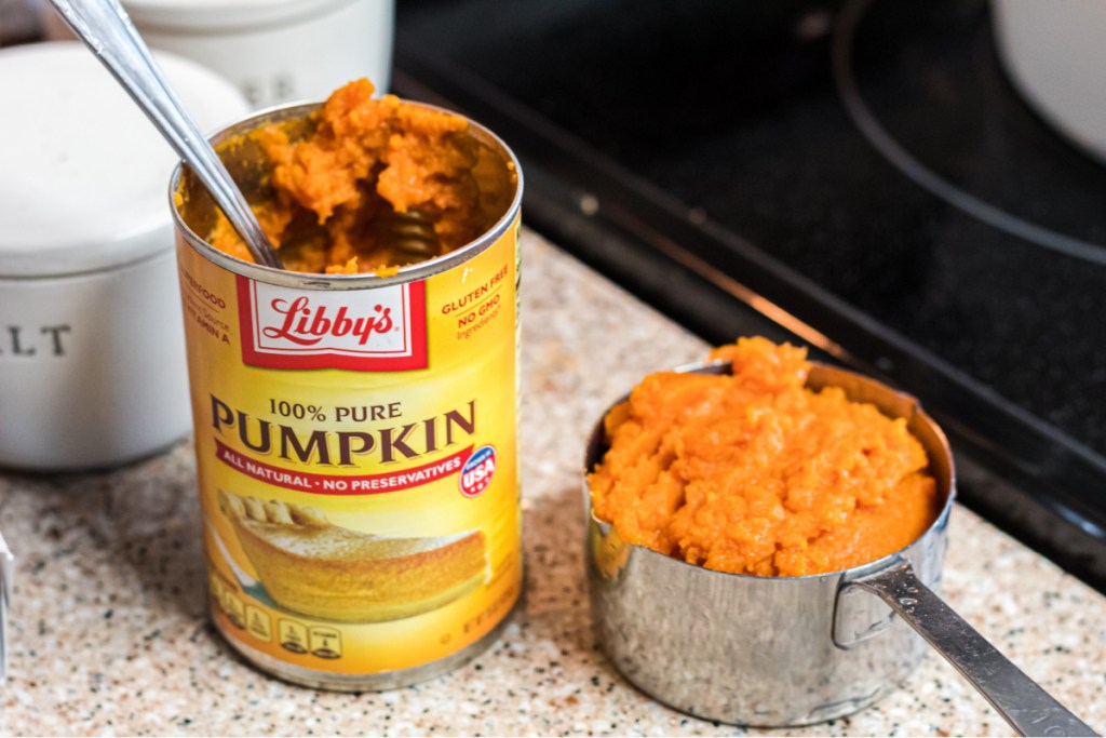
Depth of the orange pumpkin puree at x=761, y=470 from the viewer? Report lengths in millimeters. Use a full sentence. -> The camera sees the orange pumpkin puree at x=761, y=470 at a depth of 517 millimeters.
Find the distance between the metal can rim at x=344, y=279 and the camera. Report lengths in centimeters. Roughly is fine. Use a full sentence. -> In this image, the depth of the metal can rim at x=344, y=279 is roughly 47 centimeters.
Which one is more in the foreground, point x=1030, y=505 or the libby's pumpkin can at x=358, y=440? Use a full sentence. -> Comparing point x=1030, y=505 and the libby's pumpkin can at x=358, y=440, the smaller distance from the camera belongs to the libby's pumpkin can at x=358, y=440.
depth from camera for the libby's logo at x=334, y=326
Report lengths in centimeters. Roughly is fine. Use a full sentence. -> From the lens, the libby's logo at x=334, y=326 is about 47 centimeters away.
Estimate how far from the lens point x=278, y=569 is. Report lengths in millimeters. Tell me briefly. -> The distance from the camera to point x=278, y=569 is 512 millimeters.
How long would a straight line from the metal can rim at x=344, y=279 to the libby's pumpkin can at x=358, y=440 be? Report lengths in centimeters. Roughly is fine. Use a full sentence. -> Taking depth into account, the metal can rim at x=344, y=279 and the libby's pumpkin can at x=358, y=440 are 4 centimeters apart.
